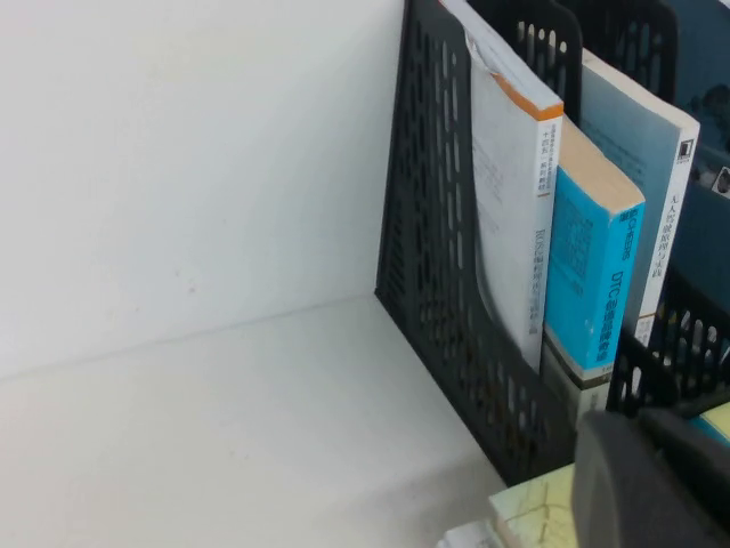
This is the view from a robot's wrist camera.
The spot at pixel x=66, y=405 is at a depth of 511 mm.
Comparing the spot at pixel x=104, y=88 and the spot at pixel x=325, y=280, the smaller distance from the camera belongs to the spot at pixel x=104, y=88.
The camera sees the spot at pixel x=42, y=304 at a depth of 501 mm.
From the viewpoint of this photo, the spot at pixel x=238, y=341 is 577 mm away.
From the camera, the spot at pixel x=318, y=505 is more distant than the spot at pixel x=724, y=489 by 376 mm.
